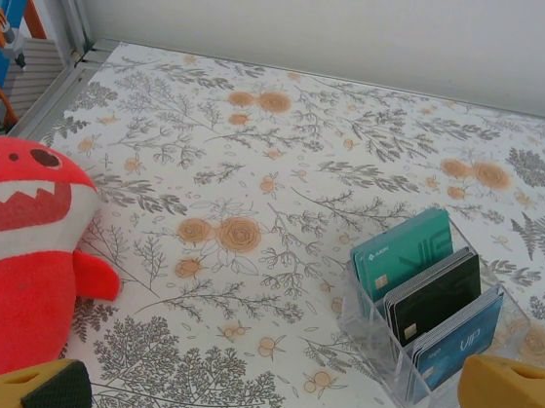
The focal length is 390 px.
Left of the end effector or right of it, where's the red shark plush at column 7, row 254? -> left
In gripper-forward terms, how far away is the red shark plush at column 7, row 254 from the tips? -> 141 millimetres
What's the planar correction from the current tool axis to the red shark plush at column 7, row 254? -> 167 millimetres left, 44 millimetres down
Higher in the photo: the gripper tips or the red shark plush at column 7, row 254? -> the red shark plush at column 7, row 254
